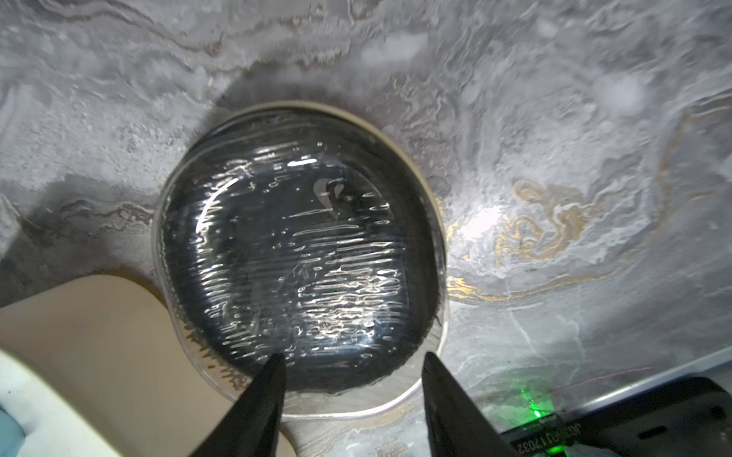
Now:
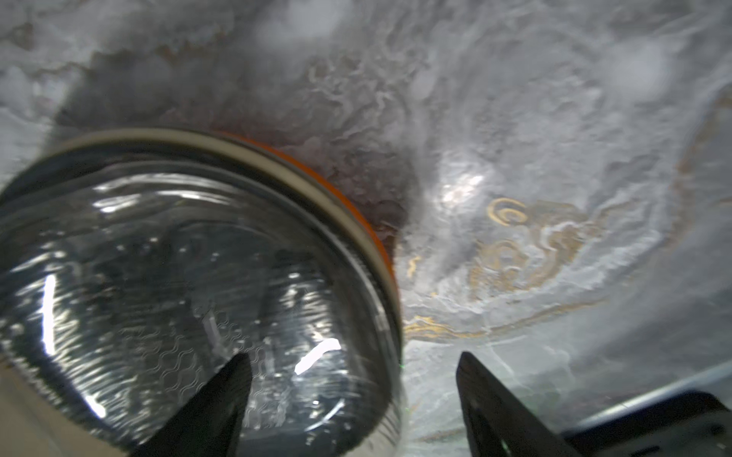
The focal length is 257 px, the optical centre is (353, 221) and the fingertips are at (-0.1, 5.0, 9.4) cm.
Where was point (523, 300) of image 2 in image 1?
[538, 269]
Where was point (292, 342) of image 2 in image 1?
[361, 268]
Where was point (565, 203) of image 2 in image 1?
[572, 188]
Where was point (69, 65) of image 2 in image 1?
[237, 68]
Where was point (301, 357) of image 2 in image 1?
[365, 286]
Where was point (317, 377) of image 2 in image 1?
[374, 305]
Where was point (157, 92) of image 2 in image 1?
[289, 88]
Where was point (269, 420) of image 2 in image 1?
[329, 340]
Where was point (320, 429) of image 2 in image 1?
[369, 353]
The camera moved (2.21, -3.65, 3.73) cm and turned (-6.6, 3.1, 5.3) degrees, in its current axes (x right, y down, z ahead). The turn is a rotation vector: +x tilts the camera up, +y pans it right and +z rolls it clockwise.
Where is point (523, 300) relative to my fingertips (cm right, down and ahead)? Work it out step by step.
Match in image 1: (538, 269)
Lens distortion: small
Without the rotation = (538, 269) rotated by (6.6, -3.1, -5.3) degrees = (518, 222)
Disparity in y = 222 − 300 = -78 px
Pixels from centre = 222 − 221 = 1 px
Depth = (focal length × move down − pixels from centre × move ahead) ÷ disparity = (257 × (-3.65) − 1 × 3.73) ÷ (-78) = (-938.05 − 3.73) ÷ (-78) = -941.78 ÷ (-78) = 12.1 cm
Right of the camera ≈ 8.1 cm
Down from the camera ≈ 3.5 cm
From the fingertips = (right, down, depth) − fingertips = (8.1, 3.5, 12.1) − (-0.1, 5.0, 9.4) = (8.2, -1.5, 2.7) cm
Would the fingertips close on that exact spot? no
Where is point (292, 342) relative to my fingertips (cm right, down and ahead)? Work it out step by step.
Match in image 1: (361, 268)
Lens distortion: small
Without the rotation = (361, 268) rotated by (6.6, -3.1, -5.3) degrees = (350, 238)
Disparity in y = 238 − 342 = -104 px
Pixels from centre = 238 − 221 = 17 px
Depth = (focal length × move down − pixels from centre × move ahead) ÷ disparity = (257 × (-3.65) − 17 × 3.73) ÷ (-104) = (-938.05 − 63.41) ÷ (-104) = -1001.46 ÷ (-104) = 9.6 cm
Right of the camera ≈ -2.3 cm
Down from the camera ≈ 4.2 cm
From the fingertips = (right, down, depth) − fingertips = (-2.3, 4.2, 9.6) − (-0.1, 5.0, 9.4) = (-2.2, -0.8, 0.2) cm
Would the fingertips close on that exact spot? maybe
